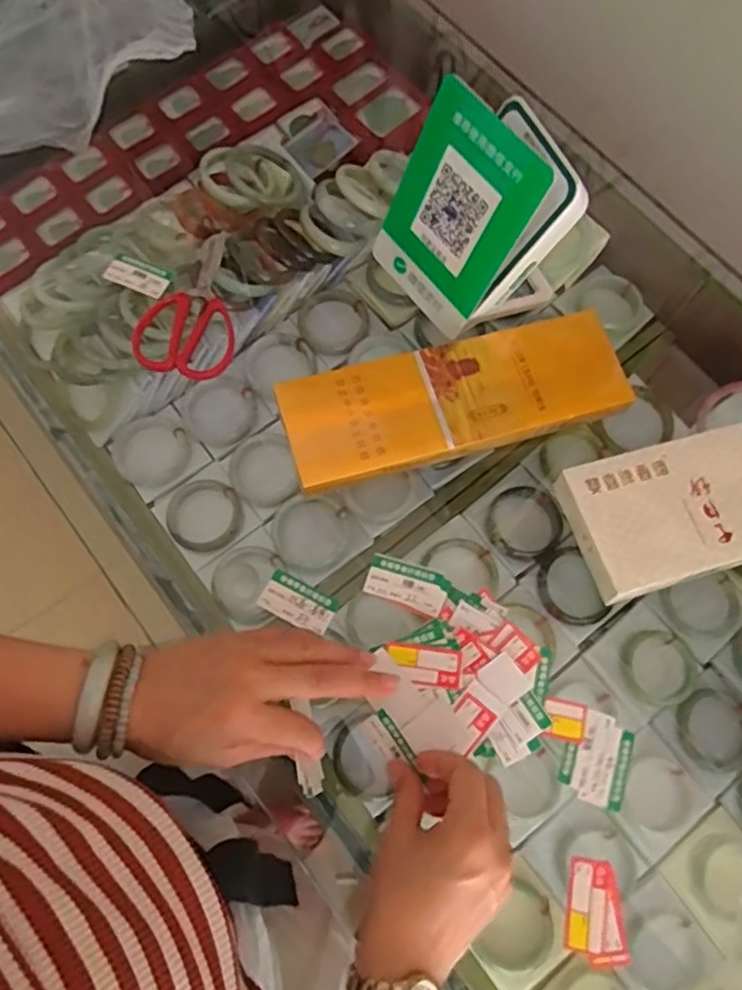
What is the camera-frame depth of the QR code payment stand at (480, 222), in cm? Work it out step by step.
Edge pixels: (388, 274), (540, 122)
Physical span across the line of sight ≈ 16.9 cm
Span in pixels = √((540 - 388)² + (274 - 122)²) = 215 px
Focal length ≈ 660 px
Depth = focal length · physical span / span in pixels = 660 · 16.9 / 215 = 51.9 cm
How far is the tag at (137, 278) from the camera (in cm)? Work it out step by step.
Edge pixels: (108, 265), (168, 288)
Physical span across the line of sight ≈ 5.6 cm
Span in pixels = √((168 - 108)² + (288 - 265)²) = 64 px
Depth = focal length · physical span / span in pixels = 660 · 5.6 / 64 = 57.7 cm
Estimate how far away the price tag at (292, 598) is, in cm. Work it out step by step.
Edge pixels: (265, 586), (330, 623)
Physical span across the line of sight ≈ 5.5 cm
Span in pixels = √((330 - 265)² + (623 - 586)²) = 75 px
Depth = focal length · physical span / span in pixels = 660 · 5.5 / 75 = 48.4 cm
